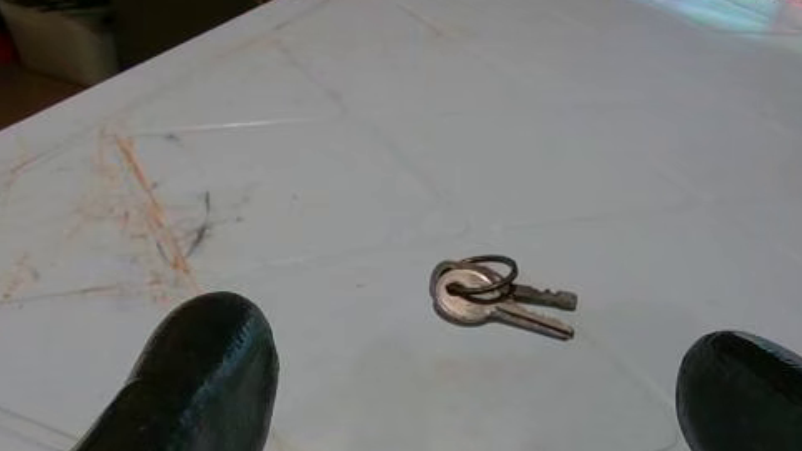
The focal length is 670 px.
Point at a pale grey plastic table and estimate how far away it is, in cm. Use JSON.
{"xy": [403, 75], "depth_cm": 36.9}
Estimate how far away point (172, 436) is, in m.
0.067
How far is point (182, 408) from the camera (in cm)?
7.1
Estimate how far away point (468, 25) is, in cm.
44.6
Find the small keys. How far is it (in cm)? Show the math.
Location: (493, 295)
Endpoints: (430, 284), (575, 304)
Size in pixels = √((575 − 430)² + (304 − 284)²) = 146 px
Real size ≈ 5.0 cm
Distance from the camera = focal length × real size / size in pixels = 670 × 5.0 / 146 = 22.9 cm
